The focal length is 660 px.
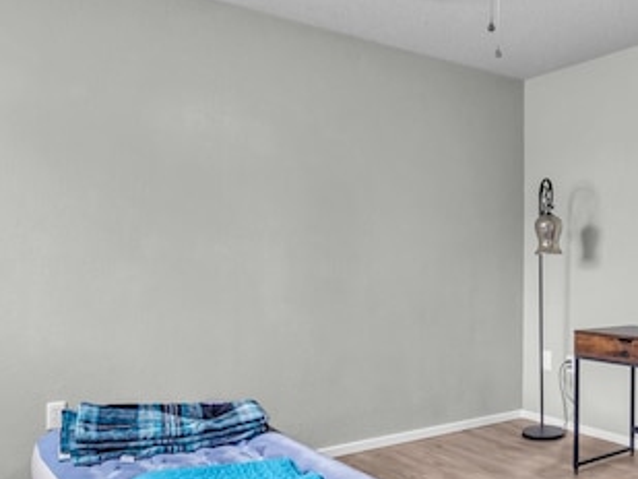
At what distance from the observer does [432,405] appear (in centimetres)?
393

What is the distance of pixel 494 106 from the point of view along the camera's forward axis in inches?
167

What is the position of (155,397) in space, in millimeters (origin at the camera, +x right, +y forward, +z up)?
(-722, 3164, -724)

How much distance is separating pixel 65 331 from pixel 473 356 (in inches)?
91.7

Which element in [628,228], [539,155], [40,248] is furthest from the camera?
[539,155]

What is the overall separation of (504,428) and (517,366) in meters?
0.46

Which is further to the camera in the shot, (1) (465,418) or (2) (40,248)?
(1) (465,418)

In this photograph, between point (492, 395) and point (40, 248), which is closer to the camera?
point (40, 248)

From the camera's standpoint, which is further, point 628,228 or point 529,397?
point 529,397

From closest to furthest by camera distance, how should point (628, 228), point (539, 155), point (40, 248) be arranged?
point (40, 248), point (628, 228), point (539, 155)

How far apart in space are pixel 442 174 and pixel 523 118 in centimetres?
82

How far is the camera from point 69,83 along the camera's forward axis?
10.0ft

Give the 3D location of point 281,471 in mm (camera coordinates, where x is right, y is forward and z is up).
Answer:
(-106, 2058, -715)

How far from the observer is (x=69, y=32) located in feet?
10.1

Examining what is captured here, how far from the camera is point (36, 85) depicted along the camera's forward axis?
2997mm

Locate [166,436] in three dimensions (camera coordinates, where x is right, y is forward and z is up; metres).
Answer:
(-0.56, 2.60, -0.74)

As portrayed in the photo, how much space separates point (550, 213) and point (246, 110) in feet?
5.79

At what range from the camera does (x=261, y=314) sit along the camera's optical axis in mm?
3443

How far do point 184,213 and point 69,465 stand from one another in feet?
4.20

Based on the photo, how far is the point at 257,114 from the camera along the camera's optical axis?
3466mm

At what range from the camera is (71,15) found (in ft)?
10.1

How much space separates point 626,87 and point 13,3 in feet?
10.0

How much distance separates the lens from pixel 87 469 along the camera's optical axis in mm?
2332
